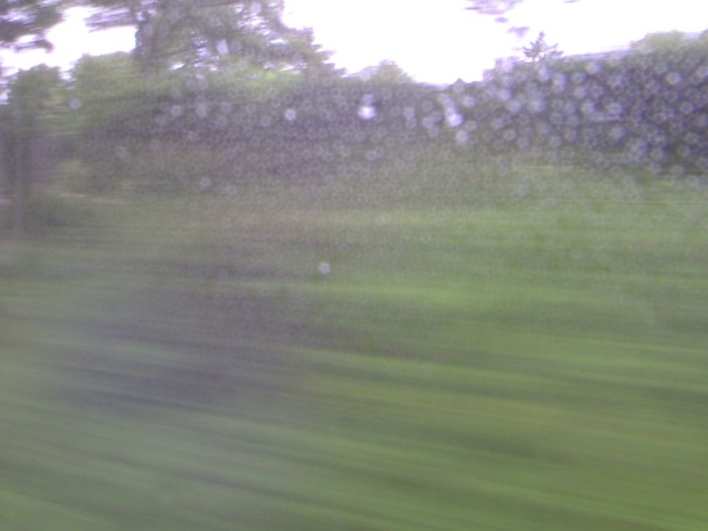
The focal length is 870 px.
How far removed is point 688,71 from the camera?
9.16 m

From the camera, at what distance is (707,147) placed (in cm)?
922

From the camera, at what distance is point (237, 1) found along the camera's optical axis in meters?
16.8

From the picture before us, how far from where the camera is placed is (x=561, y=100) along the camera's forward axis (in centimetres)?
998

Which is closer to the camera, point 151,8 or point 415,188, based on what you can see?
point 415,188

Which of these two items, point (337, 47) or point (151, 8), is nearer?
point (151, 8)

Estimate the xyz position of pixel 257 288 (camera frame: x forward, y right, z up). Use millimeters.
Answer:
(2808, -314, -70)

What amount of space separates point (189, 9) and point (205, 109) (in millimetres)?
5443

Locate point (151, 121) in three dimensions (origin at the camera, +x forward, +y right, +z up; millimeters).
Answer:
(12729, -3055, 2084)

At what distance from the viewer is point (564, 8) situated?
44.2 feet

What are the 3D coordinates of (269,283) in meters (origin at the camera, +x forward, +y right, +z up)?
(2.64, -0.26, -0.05)

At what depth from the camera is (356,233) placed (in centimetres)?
247

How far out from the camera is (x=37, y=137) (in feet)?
49.1

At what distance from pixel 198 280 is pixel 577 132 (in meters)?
8.31

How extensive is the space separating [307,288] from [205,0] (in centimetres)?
1496

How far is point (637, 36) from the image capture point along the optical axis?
9.99 metres

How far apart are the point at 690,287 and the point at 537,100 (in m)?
8.06

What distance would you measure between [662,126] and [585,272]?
295 inches

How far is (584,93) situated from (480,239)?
325 inches

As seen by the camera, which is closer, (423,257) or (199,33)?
(423,257)

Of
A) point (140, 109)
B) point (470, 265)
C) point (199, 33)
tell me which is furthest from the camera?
point (199, 33)

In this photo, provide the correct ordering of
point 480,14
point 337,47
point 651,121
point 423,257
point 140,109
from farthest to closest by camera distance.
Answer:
point 337,47
point 480,14
point 140,109
point 651,121
point 423,257

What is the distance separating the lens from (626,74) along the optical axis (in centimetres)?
960
